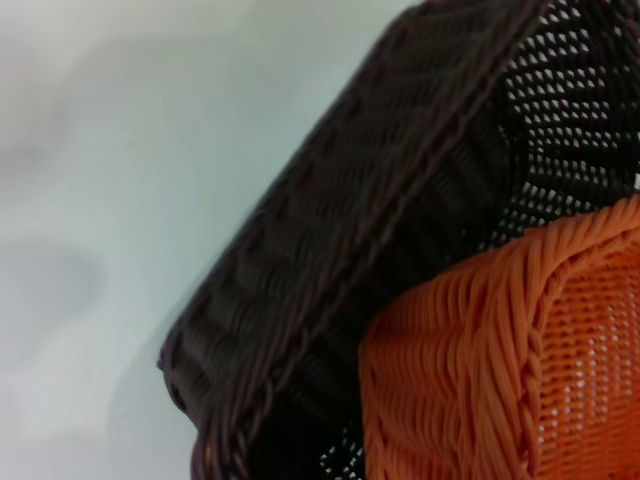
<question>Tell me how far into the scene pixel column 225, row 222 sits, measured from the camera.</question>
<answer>Roughly 28.2 cm from the viewpoint.</answer>
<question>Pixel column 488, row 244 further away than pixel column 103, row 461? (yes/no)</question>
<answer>Yes</answer>
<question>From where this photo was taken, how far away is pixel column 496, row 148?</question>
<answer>Looks like 37.9 cm.</answer>
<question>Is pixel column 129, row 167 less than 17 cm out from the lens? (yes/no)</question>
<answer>No</answer>
